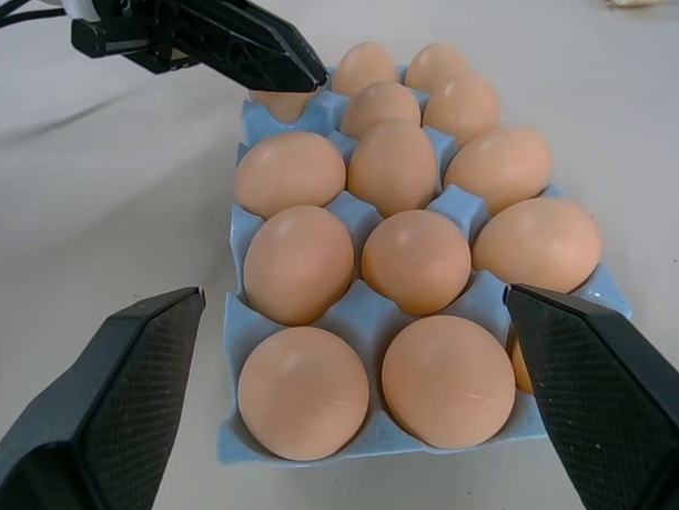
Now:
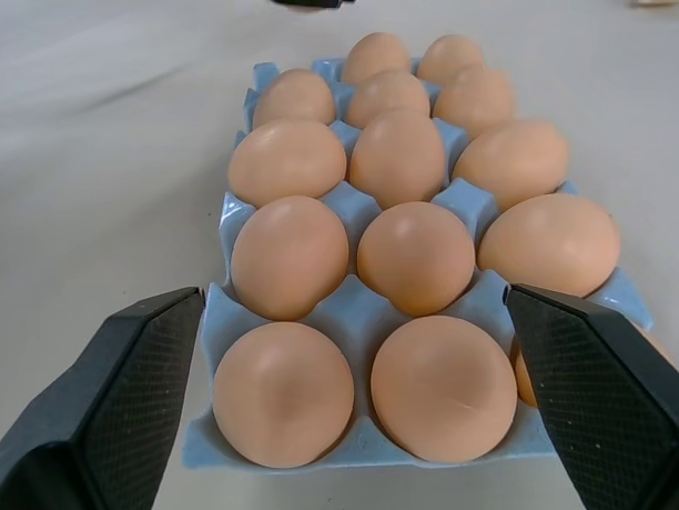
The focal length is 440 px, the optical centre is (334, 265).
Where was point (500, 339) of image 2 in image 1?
[498, 334]
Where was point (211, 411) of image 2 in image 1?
[237, 411]
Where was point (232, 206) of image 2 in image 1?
[240, 218]
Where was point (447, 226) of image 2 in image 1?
[444, 231]
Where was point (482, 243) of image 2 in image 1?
[475, 246]
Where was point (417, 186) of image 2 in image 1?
[413, 193]
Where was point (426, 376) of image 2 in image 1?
[433, 370]
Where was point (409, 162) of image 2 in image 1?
[405, 171]
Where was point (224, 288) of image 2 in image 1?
[239, 296]
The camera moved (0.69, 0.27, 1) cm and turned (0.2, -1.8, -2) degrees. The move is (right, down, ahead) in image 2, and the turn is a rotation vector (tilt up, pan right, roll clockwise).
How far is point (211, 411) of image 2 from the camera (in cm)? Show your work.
Same point in image 1: (237, 411)
Lens distortion: small
With the camera's turn undone = (237, 411) rotated by (-0.2, 1.8, 2) degrees = (246, 409)
Parallax in x = 246 - 211 = 35 px
Pixels from centre = 246 - 334 = -88 px
Depth = (focal length × move right - pixels from centre × move ahead) / parallax = (440 × 0.69 - (-88) × 1) / 35 = (303.6 - (-88)) / 35 = 391.6 / 35 = 11.2 cm
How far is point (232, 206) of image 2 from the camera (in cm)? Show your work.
Same point in image 1: (240, 218)
Lens distortion: small
With the camera's turn undone = (240, 218) rotated by (-0.2, 1.8, 2) degrees = (256, 217)
Parallax in x = 256 - 232 = 24 px
Pixels from centre = 256 - 334 = -78 px
Depth = (focal length × move right - pixels from centre × move ahead) / parallax = (440 × 0.69 - (-78) × 1) / 24 = (303.6 - (-78)) / 24 = 381.6 / 24 = 15.9 cm
